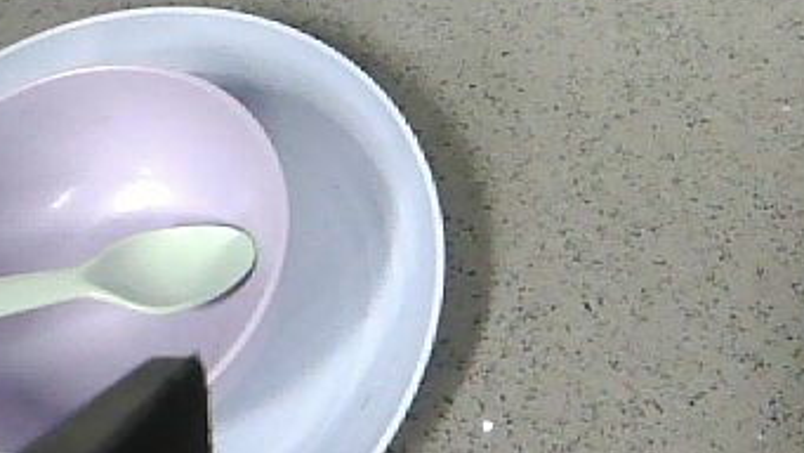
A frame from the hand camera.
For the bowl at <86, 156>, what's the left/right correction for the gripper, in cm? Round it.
left: 17cm
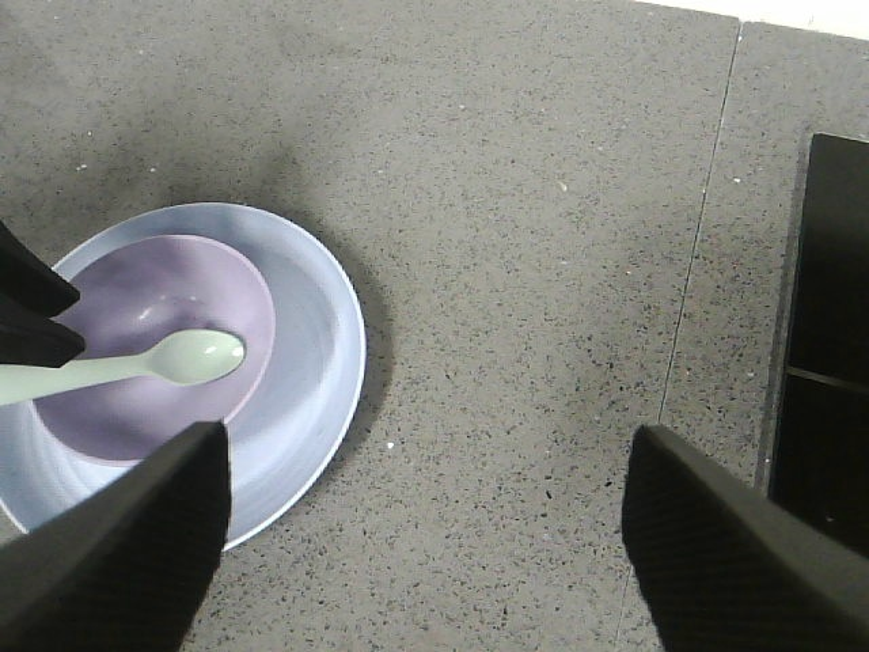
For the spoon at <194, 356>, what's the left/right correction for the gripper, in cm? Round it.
left: 14cm
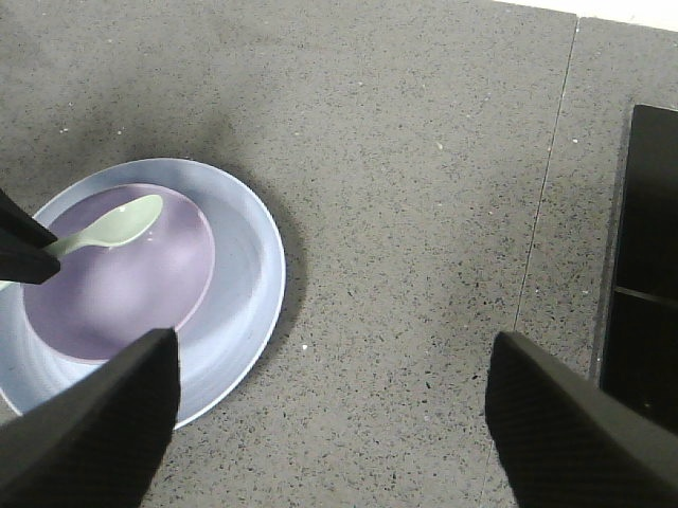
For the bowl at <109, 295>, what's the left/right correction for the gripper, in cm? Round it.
left: 17cm
